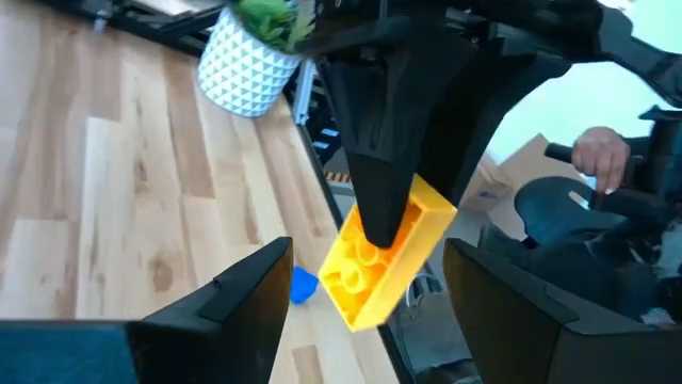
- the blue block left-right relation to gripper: left
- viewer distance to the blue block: 37.7 cm
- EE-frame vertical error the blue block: down: 16.1 cm
